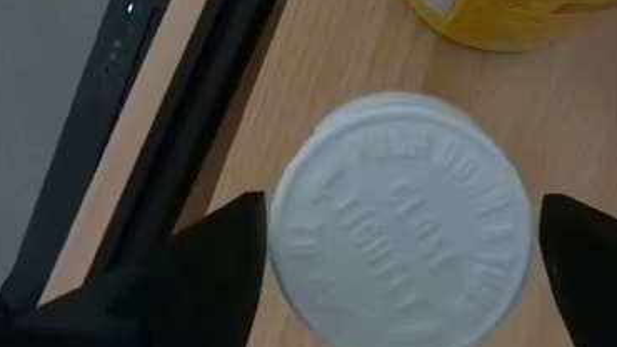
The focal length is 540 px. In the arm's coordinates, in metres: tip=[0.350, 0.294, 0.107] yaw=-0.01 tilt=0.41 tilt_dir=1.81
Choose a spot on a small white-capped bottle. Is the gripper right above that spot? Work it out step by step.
Small white-capped bottle: at (399, 224)
Going straight down, the gripper lands at: (415, 222)
Offset right in the image ≈ -0.002 m
Offset up in the image ≈ 0.003 m
Image right, in the arm's axes = (cos(yaw), sin(yaw)) = (cos(-0.01), sin(-0.01)) = (1.000, -0.010)
Image up, in the arm's axes = (-sin(yaw), cos(yaw)) = (0.010, 1.000)
Move = offset right × image right + offset up × image up = -0.002 × (1.000, -0.010) + 0.003 × (0.010, 1.000) = (-0.002, 0.003) m
Goal = tip + move = (0.350, 0.294) + (-0.002, 0.003) = (0.348, 0.297) m
Length of the move = √((-0.002)² + 0.003²) = 0.004 m
Lined up (within 0.02 m)? 0.004 < 0.02, so yes
